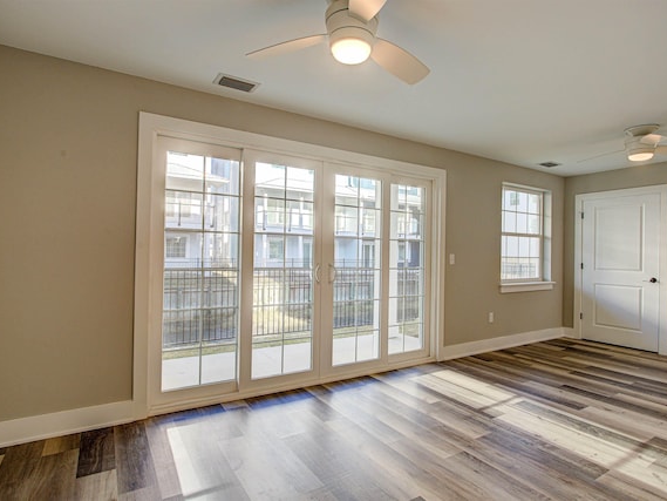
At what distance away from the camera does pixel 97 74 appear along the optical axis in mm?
2698

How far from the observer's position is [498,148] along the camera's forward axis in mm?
4437

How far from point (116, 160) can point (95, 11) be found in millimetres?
968

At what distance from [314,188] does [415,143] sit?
1416 mm

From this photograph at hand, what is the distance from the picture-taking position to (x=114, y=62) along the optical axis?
2630mm

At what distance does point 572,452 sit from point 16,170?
3905 mm

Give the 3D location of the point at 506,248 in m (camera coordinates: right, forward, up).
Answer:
(2.38, 5.22, 0.03)

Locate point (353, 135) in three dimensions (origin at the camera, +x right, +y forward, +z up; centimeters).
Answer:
(20, 382, 114)

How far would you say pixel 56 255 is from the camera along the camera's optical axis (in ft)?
8.45

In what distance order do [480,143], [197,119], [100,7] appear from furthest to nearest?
[480,143]
[197,119]
[100,7]

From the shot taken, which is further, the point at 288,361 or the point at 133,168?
the point at 288,361

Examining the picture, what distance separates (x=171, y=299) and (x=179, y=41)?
179cm

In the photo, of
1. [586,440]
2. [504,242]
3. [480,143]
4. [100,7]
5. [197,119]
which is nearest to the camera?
[100,7]

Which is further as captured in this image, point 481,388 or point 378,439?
point 481,388

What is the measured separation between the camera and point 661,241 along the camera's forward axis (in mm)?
4805

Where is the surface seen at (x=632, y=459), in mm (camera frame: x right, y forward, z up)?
(1816, 2295, -1268)

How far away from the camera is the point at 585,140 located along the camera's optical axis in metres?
4.02

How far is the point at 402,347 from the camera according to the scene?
4.24 m

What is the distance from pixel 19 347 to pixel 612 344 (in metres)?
6.58

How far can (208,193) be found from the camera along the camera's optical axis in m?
3.12

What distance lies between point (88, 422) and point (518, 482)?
273 centimetres

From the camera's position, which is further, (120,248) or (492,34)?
(120,248)

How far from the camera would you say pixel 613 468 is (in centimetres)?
219
